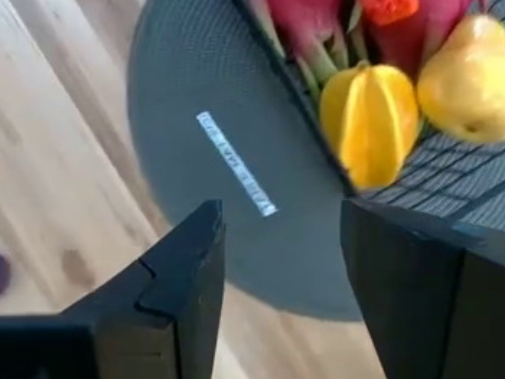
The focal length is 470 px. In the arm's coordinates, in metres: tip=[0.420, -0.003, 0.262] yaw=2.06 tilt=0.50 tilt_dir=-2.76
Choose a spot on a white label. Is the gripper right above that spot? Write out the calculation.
White label: at (257, 195)
Spot straight below the gripper: (236, 205)
Error right in the image ≈ 0.017 m
Error up in the image ≈ 0.008 m
Image right, in the arm's axes = (cos(yaw), sin(yaw)) = (cos(2.06), sin(2.06)) = (-0.470, 0.883)
Image up, in the arm's axes = (-sin(yaw), cos(yaw)) = (-0.883, -0.470)
Move = error right · image right + error up · image up = 0.017 · (-0.470, 0.883) + 0.008 · (-0.883, -0.470) = (-0.015, 0.011) m
Target = tip + move = (0.420, -0.003) + (-0.015, 0.011) = (0.405, 0.008) m
Length of the move = √((-0.015)² + 0.011²) = 0.019 m
Lined up (within 0.02 m)? 0.019 < 0.02, so yes
